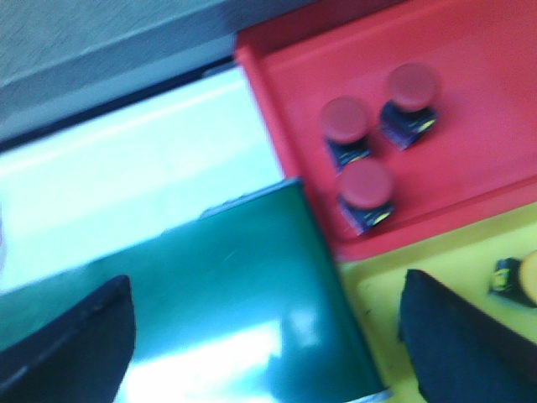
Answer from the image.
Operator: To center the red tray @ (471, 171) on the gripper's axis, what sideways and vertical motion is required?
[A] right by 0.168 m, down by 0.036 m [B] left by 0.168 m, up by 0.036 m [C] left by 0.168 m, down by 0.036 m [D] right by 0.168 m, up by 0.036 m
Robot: A
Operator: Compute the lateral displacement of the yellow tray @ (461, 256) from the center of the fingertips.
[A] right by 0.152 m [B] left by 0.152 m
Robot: A
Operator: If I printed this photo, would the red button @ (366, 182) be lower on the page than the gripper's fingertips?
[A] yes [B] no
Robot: B
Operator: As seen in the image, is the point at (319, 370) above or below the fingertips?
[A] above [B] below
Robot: B
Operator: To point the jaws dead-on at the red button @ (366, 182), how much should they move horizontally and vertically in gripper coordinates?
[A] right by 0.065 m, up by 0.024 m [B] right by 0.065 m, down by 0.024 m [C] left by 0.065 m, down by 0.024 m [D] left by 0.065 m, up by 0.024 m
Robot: B
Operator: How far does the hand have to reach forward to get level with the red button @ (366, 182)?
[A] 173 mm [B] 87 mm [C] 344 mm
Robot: A
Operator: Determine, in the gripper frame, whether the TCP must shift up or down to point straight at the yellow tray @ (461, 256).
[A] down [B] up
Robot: A
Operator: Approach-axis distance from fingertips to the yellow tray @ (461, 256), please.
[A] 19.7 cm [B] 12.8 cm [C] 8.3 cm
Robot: A
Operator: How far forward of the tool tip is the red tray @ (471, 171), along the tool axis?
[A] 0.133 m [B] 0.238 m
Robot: B
